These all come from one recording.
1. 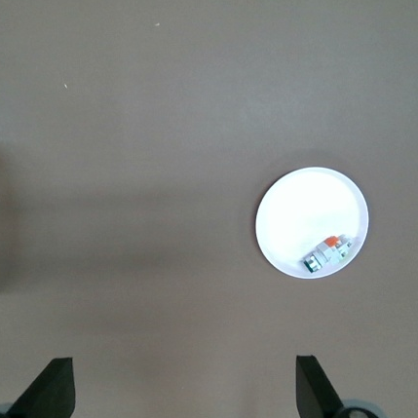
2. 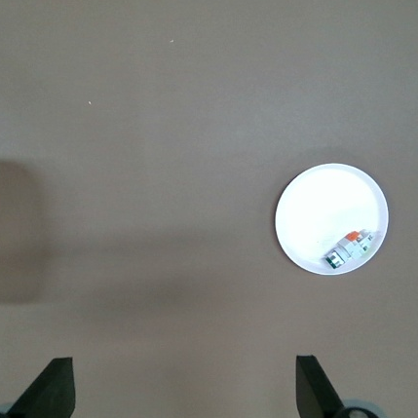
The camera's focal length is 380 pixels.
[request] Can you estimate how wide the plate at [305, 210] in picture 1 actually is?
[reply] 187 millimetres
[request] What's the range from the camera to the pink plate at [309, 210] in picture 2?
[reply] 629 millimetres
